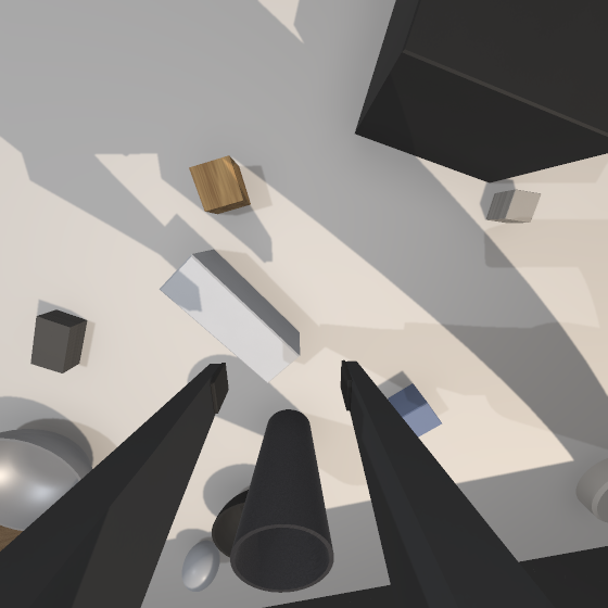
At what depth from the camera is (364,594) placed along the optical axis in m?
0.388

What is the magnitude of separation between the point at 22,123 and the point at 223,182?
16.3 cm

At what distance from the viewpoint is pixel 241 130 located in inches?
7.34

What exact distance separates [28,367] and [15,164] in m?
0.184

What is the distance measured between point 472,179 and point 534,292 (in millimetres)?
124

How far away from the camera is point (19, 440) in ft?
0.721

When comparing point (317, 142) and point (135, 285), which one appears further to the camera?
point (135, 285)

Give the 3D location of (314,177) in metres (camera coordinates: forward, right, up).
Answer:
(0.197, 0.008, 0.102)

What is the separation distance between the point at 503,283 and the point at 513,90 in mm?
169

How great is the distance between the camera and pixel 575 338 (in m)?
0.244

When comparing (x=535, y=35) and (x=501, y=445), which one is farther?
(x=501, y=445)

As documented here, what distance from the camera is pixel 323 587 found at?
35.0 cm

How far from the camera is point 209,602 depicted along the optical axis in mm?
353

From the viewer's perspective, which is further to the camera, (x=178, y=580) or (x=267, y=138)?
(x=178, y=580)

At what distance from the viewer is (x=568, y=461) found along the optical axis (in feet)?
0.956

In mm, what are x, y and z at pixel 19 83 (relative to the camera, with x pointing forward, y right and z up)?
(175, -205, 159)

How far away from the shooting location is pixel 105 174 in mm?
193
